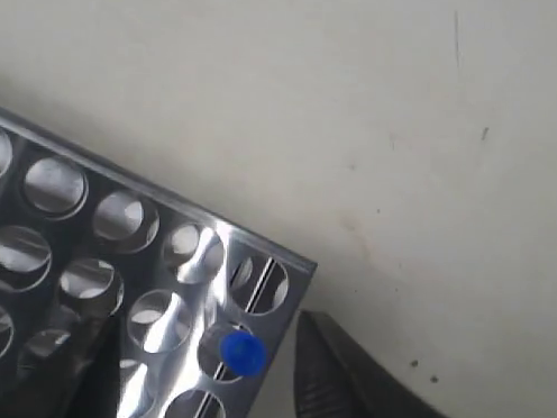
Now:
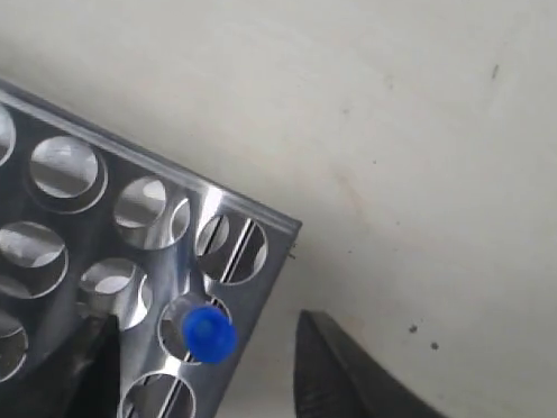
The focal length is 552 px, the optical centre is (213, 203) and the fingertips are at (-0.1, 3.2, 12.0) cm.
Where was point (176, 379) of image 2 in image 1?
[206, 394]
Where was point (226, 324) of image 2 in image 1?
[256, 344]
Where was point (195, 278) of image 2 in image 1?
[225, 309]
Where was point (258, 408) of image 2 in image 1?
out of view
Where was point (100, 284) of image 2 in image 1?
[137, 316]
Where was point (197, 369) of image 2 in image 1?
[226, 386]
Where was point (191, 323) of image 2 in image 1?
[228, 344]
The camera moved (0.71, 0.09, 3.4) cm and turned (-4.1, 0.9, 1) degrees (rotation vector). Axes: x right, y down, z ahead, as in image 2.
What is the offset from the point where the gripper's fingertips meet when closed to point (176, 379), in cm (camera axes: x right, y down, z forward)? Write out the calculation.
Match in image 1: (206, 394)
Lens distortion: small
With the camera's turn undone = (206, 394) rotated by (4.1, -0.9, -1) degrees = (200, 351)
Disparity in y = 351 - 379 = -28 px
Pixels from centre = 351 - 203 = 148 px
Depth = (focal length · move down - pixels from centre · move ahead) / disparity = (552 · 0.09 - 148 · 3.4) / (-28) = (49.68 - 503.2) / (-28) = -453.52 / (-28) = 16.2 cm
Right of the camera = (x - centre x) · depth / focal length = (176 - 213) · 16.2 / 552 = -1.1 cm
Down from the camera = (y - centre y) · depth / focal length = (379 - 203) · 16.2 / 552 = 5.2 cm
Offset = (right, down, depth) - fingertips = (-1.1, 5.2, 16.2) - (-0.1, 3.2, 12.0) = (-1.0, 2.0, 4.2) cm
Between the fingers? no
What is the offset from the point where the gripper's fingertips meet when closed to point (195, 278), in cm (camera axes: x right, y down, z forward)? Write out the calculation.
Match in image 1: (225, 309)
Lens distortion: small
With the camera's turn undone = (225, 309) rotated by (4.1, -0.9, -1) degrees = (218, 268)
Disparity in x = 218 - 195 = 23 px
Pixels from centre = 218 - 213 = 5 px
Depth = (focal length · move right - pixels from centre · move ahead) / disparity = (552 · 0.71 - 5 · 3.4) / 23 = (391.92 - 17) / 23 = 374.92 / 23 = 16.3 cm
Right of the camera = (x - centre x) · depth / focal length = (195 - 213) · 16.3 / 552 = -0.5 cm
Down from the camera = (y - centre y) · depth / focal length = (278 - 203) · 16.3 / 552 = 2.2 cm
Offset = (right, down, depth) - fingertips = (-0.5, 2.2, 16.3) - (-0.1, 3.2, 12.0) = (-0.4, -1.0, 4.3) cm
Between the fingers? no
